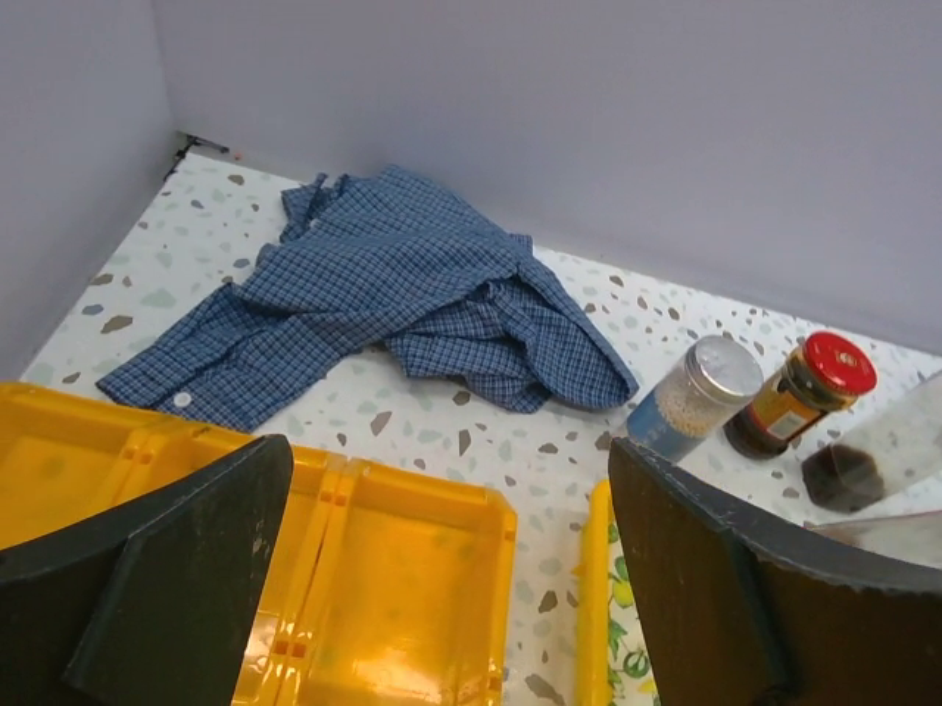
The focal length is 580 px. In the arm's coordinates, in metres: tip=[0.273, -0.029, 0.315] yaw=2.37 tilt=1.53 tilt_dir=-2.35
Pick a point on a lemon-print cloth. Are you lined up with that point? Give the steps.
Lemon-print cloth: pixel (629, 662)
Going straight down, the gripper lands at: (349, 677)
Error right in the image ≈ 0.195 m
Error up in the image ≈ 0.014 m
Image right, in the arm's axes = (cos(yaw), sin(yaw)) = (cos(2.37), sin(2.37)) = (-0.717, 0.697)
Image up, in the arm's axes = (-sin(yaw), cos(yaw)) = (-0.697, -0.717)
Move = error right * image right + error up * image up = 0.195 * (-0.717, 0.697) + 0.014 * (-0.697, -0.717) = (-0.150, 0.126) m
New position = tip + move = (0.273, -0.029) + (-0.150, 0.126) = (0.123, 0.097) m
Length of the move = sqrt((-0.150)^2 + 0.126^2) = 0.196 m
Lined up (within 0.02 m)? 0.196 >= 0.02, so no
